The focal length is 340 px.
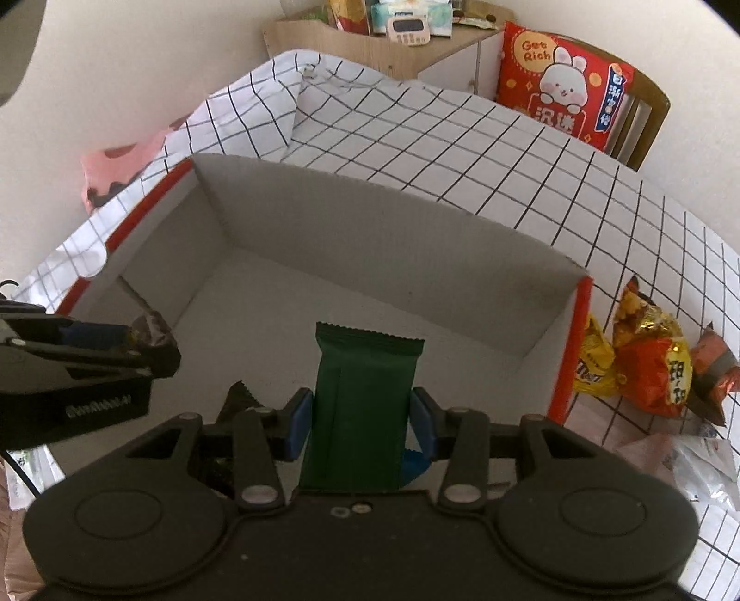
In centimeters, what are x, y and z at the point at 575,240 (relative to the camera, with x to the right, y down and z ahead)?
(20.3, -7.2, 28.2)

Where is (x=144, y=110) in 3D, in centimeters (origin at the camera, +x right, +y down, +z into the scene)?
(-38.4, -35.5, 42.7)

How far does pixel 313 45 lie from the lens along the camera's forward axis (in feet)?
1.543

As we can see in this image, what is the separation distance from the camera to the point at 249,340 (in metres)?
0.257

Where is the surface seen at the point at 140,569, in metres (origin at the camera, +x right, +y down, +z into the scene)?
(-0.033, 0.038, 0.032)

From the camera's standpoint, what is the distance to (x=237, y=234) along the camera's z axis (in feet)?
0.914

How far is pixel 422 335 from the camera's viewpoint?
0.808ft

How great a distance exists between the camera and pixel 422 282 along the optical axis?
0.220m

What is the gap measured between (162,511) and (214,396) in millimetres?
209

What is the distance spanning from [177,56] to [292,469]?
0.658 meters

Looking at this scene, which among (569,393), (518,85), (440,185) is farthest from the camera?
(518,85)

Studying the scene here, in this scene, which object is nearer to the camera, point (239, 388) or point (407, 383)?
point (407, 383)

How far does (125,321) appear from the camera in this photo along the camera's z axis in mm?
216

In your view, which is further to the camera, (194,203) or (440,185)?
(440,185)

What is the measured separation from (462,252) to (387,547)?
0.530ft

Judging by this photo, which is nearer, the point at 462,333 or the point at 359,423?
the point at 359,423

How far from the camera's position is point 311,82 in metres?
0.412

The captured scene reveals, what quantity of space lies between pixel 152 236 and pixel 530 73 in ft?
2.958

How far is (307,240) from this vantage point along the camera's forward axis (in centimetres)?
24.2

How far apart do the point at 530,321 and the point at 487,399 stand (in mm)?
63

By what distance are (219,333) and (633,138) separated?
3.474 feet

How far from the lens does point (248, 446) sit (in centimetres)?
7.3

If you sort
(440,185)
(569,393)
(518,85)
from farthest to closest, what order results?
(518,85), (440,185), (569,393)
